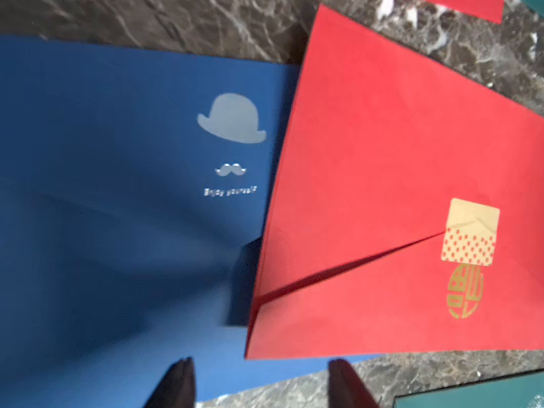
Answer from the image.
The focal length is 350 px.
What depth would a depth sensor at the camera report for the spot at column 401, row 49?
13.1 cm.
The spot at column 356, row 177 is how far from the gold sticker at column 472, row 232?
7.3 cm.
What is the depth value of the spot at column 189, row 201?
10.9 cm.
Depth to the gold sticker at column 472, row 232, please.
16.7 cm.
